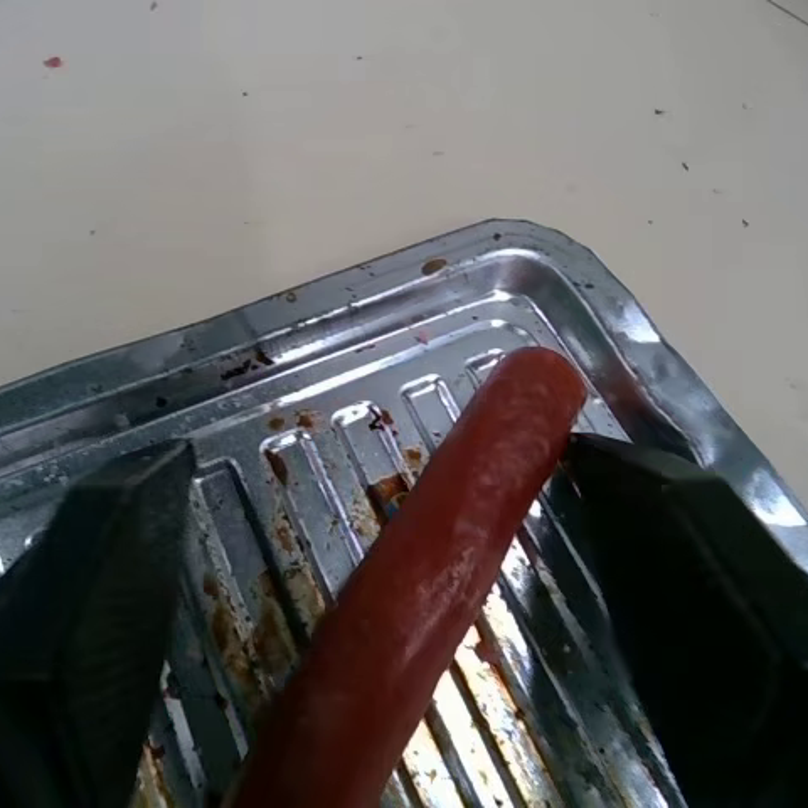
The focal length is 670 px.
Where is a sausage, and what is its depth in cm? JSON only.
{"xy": [337, 731], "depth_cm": 7.5}
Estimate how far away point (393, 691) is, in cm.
7.8
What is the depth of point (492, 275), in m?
0.131
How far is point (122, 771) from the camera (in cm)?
7.2
